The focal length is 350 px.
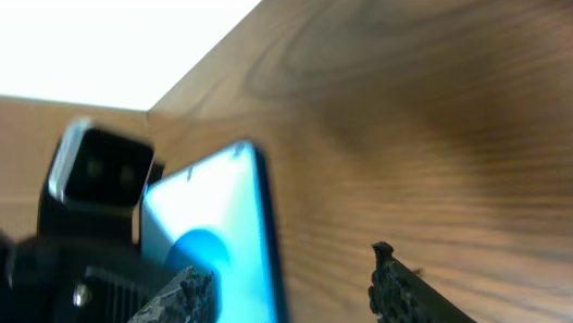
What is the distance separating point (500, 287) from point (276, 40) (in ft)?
1.06

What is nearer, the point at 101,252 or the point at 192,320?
the point at 192,320

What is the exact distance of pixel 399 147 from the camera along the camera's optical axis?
0.27m

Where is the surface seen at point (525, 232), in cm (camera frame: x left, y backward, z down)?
(-13.2, -19.8, 3.9)

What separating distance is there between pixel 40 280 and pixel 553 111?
26.2cm

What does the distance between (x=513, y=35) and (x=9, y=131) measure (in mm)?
856

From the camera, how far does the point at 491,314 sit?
0.21 m

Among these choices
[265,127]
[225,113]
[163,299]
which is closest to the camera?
[163,299]

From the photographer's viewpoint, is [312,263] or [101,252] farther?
[312,263]

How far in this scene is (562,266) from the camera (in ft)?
0.60

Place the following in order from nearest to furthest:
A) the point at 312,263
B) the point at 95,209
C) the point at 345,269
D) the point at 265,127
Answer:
the point at 95,209, the point at 345,269, the point at 312,263, the point at 265,127

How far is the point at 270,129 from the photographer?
16.28 inches

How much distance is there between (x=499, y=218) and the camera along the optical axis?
0.21 metres

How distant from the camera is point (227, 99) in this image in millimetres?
510

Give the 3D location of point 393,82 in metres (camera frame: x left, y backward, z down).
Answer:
(-0.082, -0.275, -0.061)

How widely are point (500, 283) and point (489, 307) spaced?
1.7 cm

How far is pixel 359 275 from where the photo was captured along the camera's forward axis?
29.4 cm

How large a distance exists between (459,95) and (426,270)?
0.394 ft

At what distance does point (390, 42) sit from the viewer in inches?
10.92

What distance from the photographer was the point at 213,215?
0.429 ft

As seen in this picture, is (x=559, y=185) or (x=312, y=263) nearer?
(x=559, y=185)

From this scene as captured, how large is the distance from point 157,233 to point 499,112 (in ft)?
0.66

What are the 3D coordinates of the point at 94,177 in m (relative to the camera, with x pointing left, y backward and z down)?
(0.098, -0.176, 0.008)
